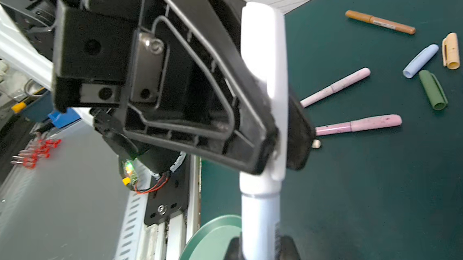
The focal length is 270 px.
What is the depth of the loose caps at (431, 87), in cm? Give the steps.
True size ≈ 5.7 cm
Opposite edges: (423, 69), (442, 110)
Size in the image = √((442 - 423)² + (110 - 69)²) = 45 px
Distance from the camera = focal length · true size / size in the image = 270 · 5.7 / 45 = 34.2 cm
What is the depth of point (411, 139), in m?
0.32
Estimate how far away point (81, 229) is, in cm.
46.0
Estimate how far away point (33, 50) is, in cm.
32.3
